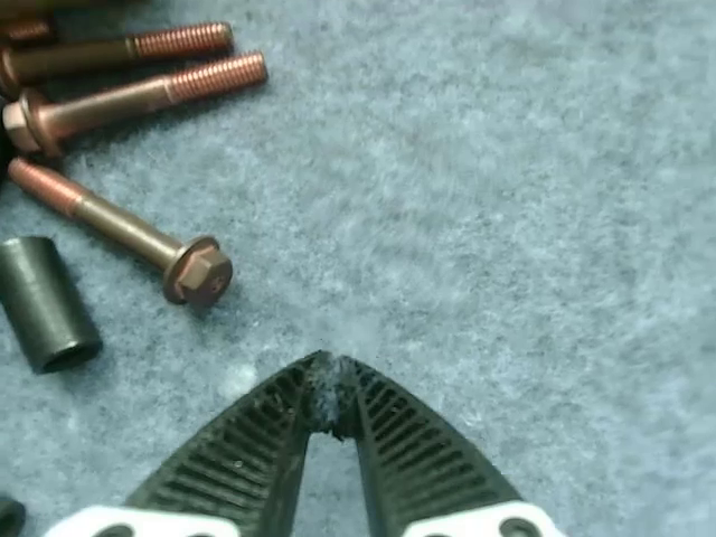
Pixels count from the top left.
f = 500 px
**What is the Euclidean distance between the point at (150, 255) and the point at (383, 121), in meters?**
About 0.076 meters, straight-line.

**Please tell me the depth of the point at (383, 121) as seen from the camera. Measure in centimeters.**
That's 14.9 centimeters.

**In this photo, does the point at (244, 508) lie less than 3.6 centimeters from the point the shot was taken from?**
No

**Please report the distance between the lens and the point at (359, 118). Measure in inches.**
Depth: 5.9 inches.

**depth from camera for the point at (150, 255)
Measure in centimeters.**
I'd estimate 13.6 centimeters.

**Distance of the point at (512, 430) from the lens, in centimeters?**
Maybe 13.4 centimeters.

